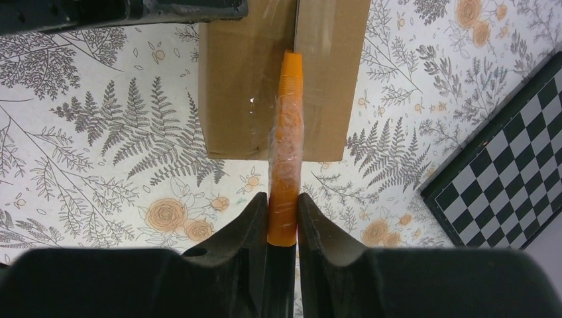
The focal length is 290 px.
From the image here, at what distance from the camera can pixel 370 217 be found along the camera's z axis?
410 millimetres

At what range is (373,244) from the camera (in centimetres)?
43.2

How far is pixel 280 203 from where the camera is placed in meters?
0.131

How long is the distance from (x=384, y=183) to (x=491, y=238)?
275 millimetres

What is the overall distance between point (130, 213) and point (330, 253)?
275 millimetres

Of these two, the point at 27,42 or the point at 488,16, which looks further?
the point at 488,16

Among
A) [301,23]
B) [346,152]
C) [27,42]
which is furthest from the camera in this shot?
[346,152]

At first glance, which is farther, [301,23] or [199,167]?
[199,167]

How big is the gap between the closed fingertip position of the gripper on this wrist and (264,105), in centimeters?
5.9

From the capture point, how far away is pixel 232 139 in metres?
0.176

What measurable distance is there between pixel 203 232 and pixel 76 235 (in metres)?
0.121

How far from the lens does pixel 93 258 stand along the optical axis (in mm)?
33

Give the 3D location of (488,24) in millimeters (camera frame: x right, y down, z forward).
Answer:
(264, -177, 365)

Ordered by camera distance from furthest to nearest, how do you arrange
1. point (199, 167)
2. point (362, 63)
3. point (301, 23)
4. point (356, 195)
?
point (356, 195)
point (362, 63)
point (199, 167)
point (301, 23)

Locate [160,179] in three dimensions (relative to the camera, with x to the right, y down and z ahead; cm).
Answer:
(-12.4, 1.7, 28.7)

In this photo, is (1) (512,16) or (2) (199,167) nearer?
(2) (199,167)

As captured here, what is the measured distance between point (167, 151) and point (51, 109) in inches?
3.81

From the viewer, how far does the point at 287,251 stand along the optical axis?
12.6 cm

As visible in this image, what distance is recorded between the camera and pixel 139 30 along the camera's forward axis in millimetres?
238

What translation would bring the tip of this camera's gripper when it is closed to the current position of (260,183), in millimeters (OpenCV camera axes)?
(-26, 6, 180)

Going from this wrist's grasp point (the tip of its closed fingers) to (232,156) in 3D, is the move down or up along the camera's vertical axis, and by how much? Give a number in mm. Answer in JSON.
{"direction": "up", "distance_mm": 22}

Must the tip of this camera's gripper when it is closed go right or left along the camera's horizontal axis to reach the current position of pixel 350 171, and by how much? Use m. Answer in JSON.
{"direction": "right", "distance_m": 0.087}

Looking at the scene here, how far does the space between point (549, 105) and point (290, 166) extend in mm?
510

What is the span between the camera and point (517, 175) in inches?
18.37

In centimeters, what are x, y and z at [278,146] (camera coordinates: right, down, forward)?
(-0.2, -0.8, 13.6)

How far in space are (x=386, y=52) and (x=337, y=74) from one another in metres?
0.180

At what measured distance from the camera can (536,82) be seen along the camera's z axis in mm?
414
